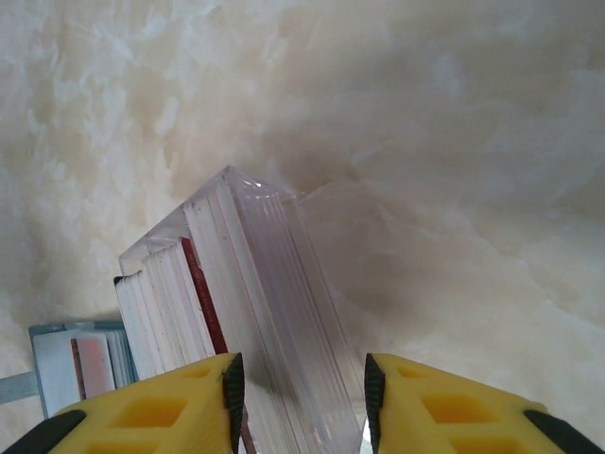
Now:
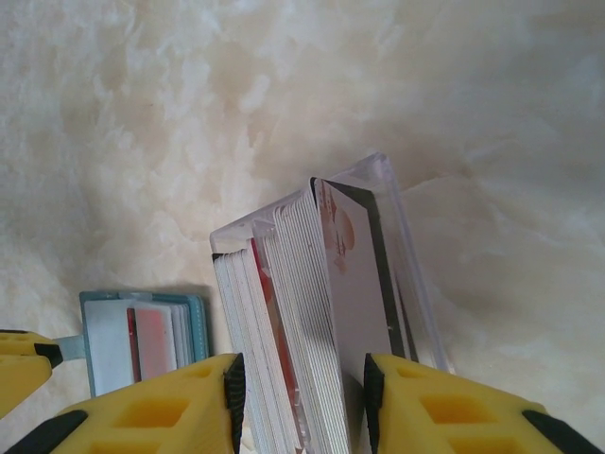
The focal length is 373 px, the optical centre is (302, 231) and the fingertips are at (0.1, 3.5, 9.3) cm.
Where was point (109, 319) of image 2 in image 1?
[57, 351]
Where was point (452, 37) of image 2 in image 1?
[328, 46]
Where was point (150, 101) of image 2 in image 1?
[78, 131]
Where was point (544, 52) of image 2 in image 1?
[407, 54]
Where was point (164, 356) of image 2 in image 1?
[105, 384]
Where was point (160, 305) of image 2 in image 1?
[98, 334]
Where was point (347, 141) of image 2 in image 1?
[250, 154]
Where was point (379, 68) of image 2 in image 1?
[269, 82]
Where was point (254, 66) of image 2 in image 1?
[164, 89]
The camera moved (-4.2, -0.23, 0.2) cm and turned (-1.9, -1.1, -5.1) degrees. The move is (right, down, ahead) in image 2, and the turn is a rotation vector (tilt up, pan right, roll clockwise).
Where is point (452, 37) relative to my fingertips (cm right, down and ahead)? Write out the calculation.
In image 1: (328, 46)
Lens distortion: small
Corrected for the turn = (328, 46) rotated by (1.9, 1.1, 5.1) degrees = (353, 33)
Disparity in x = 353 - 452 = -99 px
Pixels from centre = 353 - 302 = 51 px
Depth = (focal length * move right - pixels from centre * move ahead) / disparity = (373 * (-4.2) - 51 * 0.2) / (-99) = (-1566.6 - 10.2) / (-99) = -1576.8 / (-99) = 15.9 cm
Right of the camera = (x - centre x) * depth / focal length = (452 - 302) * 15.9 / 373 = 6.4 cm
Down from the camera = (y - centre y) * depth / focal length = (37 - 231) * 15.9 / 373 = -8.3 cm
From the fingertips = (right, down, depth) - fingertips = (6.4, -8.3, 15.9) - (0.1, 3.5, 9.3) = (6.3, -11.8, 6.6) cm
If I closed now, would that point be between the fingertips? no
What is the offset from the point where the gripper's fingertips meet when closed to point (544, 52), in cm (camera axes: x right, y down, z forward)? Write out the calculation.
In image 1: (407, 54)
Lens distortion: small
Corrected for the turn = (407, 54) rotated by (1.9, 1.1, 5.1) degrees = (433, 48)
Disparity in x = 433 - 544 = -111 px
Pixels from centre = 433 - 302 = 131 px
Depth = (focal length * move right - pixels from centre * move ahead) / disparity = (373 * (-4.2) - 131 * 0.2) / (-111) = (-1566.6 - 26.2) / (-111) = -1592.8 / (-111) = 14.3 cm
Right of the camera: about 9.4 cm
Down from the camera: about -7.0 cm
From the fingertips = (right, down, depth) - fingertips = (9.4, -7.0, 14.3) - (0.1, 3.5, 9.3) = (9.3, -10.5, 5.0) cm
If I closed now, would that point be between the fingertips? no
